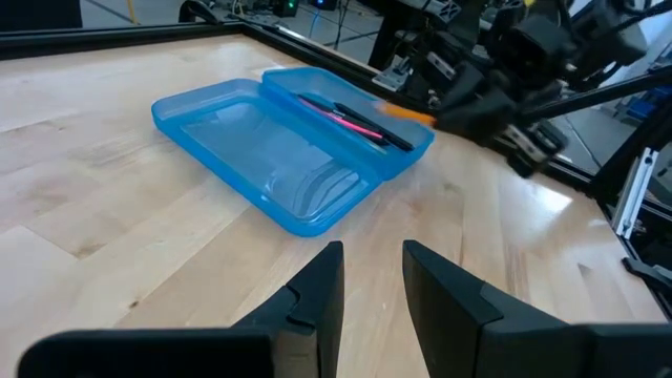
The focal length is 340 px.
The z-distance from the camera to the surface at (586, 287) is 36 centimeters.
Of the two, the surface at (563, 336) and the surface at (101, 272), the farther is the surface at (101, 272).
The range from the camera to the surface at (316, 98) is 52 centimeters.
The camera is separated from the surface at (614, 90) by 50 centimeters.
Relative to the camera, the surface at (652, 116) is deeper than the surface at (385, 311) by 26 centimeters.
